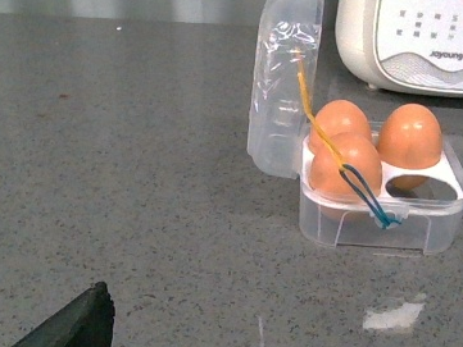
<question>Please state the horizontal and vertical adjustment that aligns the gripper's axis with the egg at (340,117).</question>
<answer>right 3.3 centimetres, then down 5.0 centimetres</answer>
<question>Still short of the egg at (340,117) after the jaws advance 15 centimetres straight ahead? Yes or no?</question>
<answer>yes</answer>
